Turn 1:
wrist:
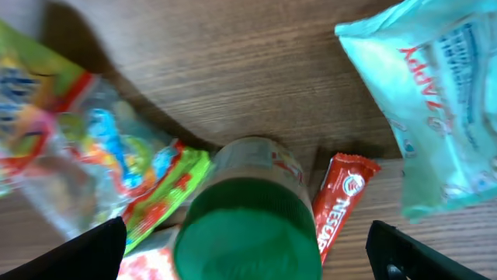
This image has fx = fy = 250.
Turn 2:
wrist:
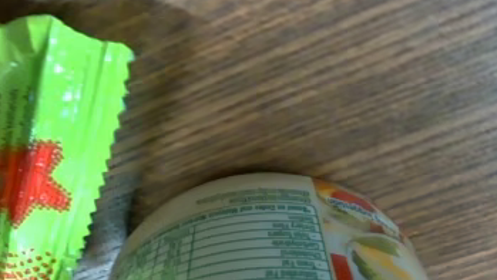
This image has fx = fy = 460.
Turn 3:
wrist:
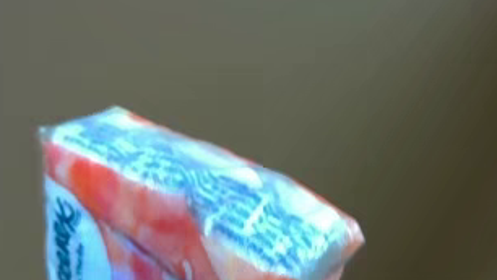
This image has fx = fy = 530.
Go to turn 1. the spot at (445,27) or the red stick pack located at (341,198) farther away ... red stick pack located at (341,198)
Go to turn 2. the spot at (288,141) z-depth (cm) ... 9
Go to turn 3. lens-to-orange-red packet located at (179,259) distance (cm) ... 11
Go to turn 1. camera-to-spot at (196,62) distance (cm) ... 17
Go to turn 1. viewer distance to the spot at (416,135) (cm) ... 14
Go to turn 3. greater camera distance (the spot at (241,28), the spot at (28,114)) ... spot at (241,28)
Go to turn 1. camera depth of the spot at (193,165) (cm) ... 18
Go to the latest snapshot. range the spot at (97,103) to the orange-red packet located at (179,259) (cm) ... 17
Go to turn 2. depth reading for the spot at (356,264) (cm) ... 7
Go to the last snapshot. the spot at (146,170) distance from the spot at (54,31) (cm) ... 15
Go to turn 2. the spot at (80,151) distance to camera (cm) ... 7
